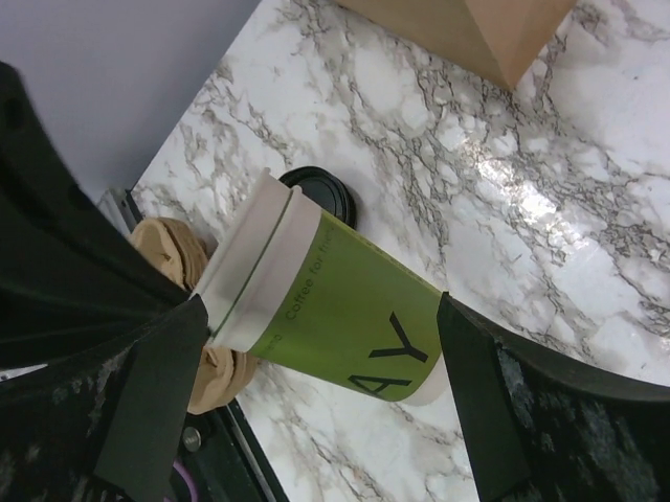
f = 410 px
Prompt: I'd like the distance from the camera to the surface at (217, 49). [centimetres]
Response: Estimated at 51.7 cm.

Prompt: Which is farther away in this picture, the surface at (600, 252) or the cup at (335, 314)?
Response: I'd go with the surface at (600, 252).

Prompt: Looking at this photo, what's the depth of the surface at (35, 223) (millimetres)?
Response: About 115 mm.

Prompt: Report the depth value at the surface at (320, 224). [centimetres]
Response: Maybe 18.2 cm.

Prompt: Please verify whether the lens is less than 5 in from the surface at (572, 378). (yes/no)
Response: Yes

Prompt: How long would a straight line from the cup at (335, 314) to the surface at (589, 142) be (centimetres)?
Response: Somewhere around 24.8 cm.

